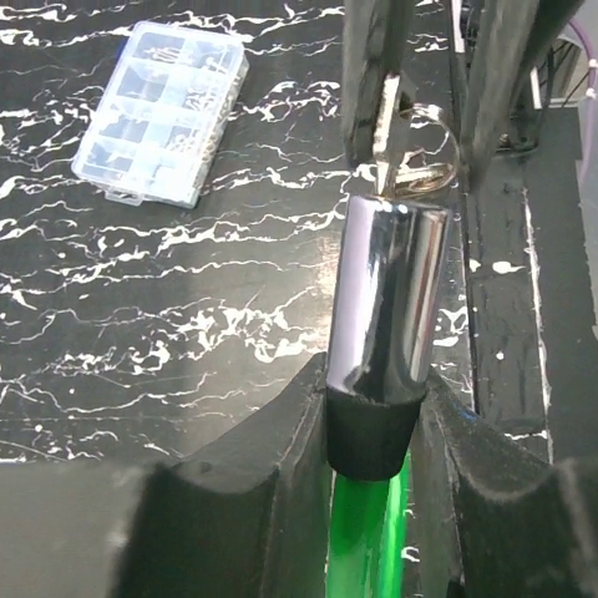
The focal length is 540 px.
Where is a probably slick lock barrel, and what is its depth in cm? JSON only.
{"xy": [395, 233], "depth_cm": 10.1}
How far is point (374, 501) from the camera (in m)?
0.11
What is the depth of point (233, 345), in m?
0.55
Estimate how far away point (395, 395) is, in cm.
10.7
